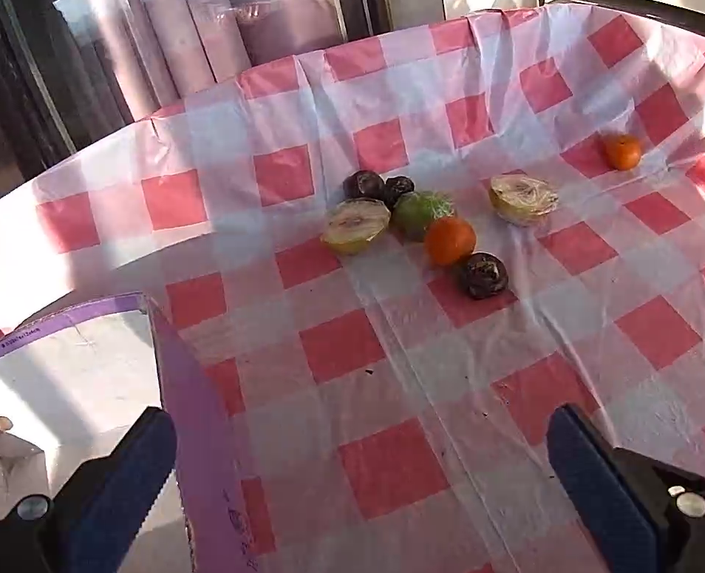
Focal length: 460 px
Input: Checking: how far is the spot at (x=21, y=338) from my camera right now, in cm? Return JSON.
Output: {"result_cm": 26}
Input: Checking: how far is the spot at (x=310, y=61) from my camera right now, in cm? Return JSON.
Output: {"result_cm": 40}
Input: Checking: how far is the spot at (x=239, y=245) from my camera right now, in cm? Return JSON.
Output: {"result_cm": 45}
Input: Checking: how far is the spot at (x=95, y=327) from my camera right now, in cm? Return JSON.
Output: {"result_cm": 27}
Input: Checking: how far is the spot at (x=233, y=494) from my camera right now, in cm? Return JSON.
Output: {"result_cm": 24}
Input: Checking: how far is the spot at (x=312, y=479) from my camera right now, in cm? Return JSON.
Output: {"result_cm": 28}
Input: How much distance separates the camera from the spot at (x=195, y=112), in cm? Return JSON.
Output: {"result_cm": 38}
